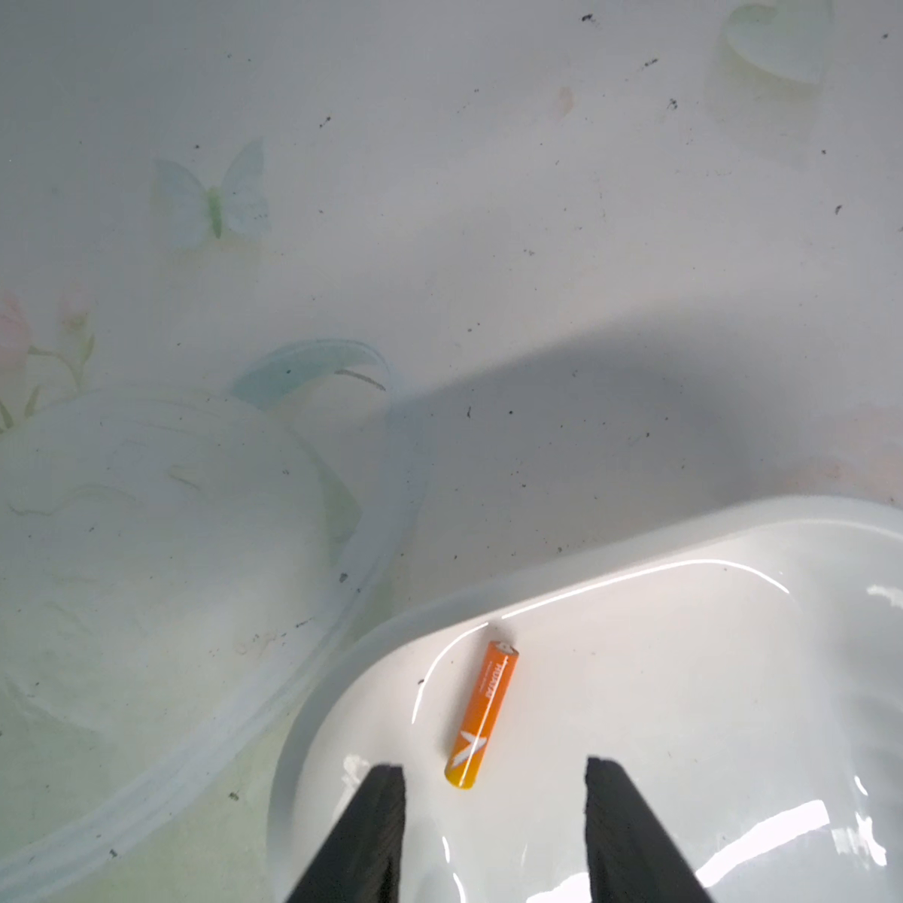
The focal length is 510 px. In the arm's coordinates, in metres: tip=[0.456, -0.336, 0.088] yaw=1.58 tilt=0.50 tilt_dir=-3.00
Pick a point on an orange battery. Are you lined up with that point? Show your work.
Orange battery: pixel (481, 709)
Spot straight below the gripper: (512, 649)
Gap right in the picture ≈ -0.010 m
Gap up in the picture ≈ -0.017 m
Picture right, in the arm's axes = (cos(yaw), sin(yaw)) = (cos(1.58), sin(1.58)) = (-0.009, 1.000)
Picture up, in the arm's axes = (-sin(yaw), cos(yaw)) = (-1.000, -0.009)
Move = gap right × picture right + gap up × picture up = -0.010 × (-0.009, 1.000) + (-0.017) × (-1.000, -0.009) = (0.017, -0.010) m
New position = tip + move = (0.456, -0.336) + (0.017, -0.010) = (0.473, -0.346) m
Length of the move = √(0.017² + (-0.010)²) = 0.01972 m
Lined up (within 0.02 m)? 0.01972 < 0.02, so yes
